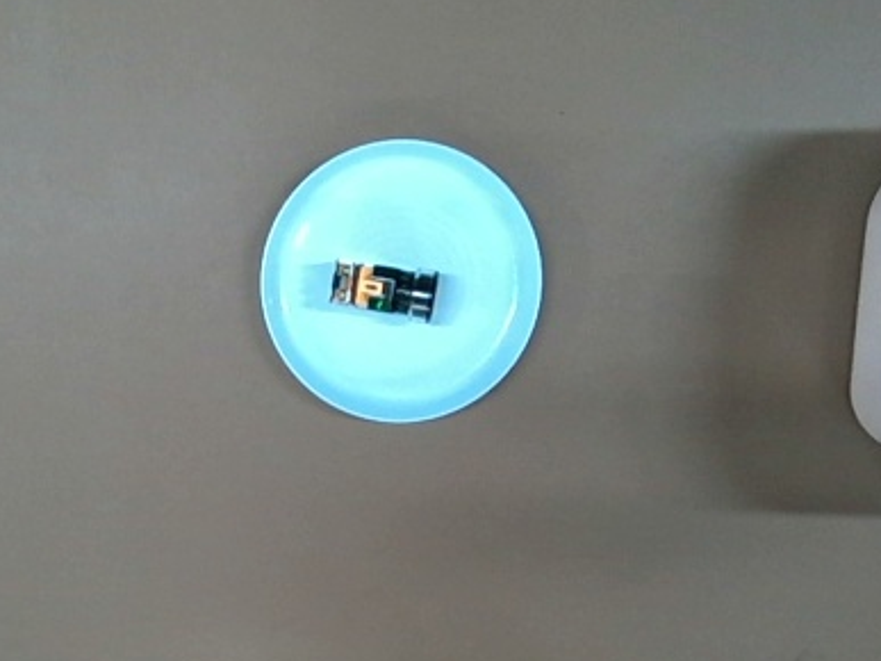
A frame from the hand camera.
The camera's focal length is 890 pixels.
Question: need width of the blue plate at (413, 206)
Reply in plain English.
Answer: About 18.4 centimeters, judging by the image.

Question: What is the distance between the camera and the blue plate at (413, 206)? Reply in plain English.
Answer: Close to 58.8 centimeters.

